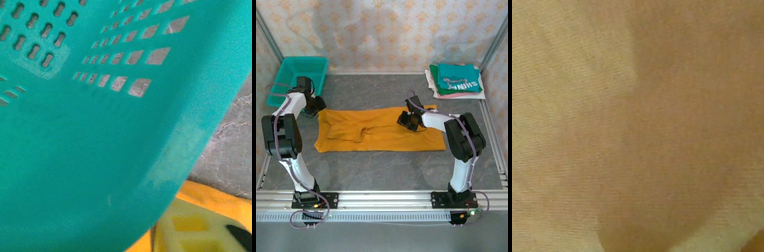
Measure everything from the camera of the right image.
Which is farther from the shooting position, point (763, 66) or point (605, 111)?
point (605, 111)

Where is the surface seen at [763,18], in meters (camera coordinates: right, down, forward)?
(0.024, -0.021, 0.078)

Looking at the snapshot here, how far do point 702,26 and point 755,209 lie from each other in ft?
0.129

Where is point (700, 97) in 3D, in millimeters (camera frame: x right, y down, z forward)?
(13, -6, 86)

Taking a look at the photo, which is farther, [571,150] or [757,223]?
[571,150]

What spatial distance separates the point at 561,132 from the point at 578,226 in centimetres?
2.5

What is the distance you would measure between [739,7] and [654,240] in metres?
0.055

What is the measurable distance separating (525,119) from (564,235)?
0.107 ft

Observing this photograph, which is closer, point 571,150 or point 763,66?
point 763,66

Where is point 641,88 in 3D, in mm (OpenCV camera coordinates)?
(1, -9, 94)

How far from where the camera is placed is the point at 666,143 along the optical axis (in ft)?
0.300

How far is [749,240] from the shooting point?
87mm

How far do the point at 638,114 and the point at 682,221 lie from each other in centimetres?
2.6

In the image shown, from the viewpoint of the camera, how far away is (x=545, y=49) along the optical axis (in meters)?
0.102

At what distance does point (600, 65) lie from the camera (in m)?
0.097

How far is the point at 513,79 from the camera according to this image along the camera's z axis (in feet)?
0.357

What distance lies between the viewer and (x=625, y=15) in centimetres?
9.1

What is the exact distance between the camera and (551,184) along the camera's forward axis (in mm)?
109

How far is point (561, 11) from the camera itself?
98 mm

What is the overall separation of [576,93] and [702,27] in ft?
0.118

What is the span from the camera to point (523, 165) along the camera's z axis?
0.371 ft
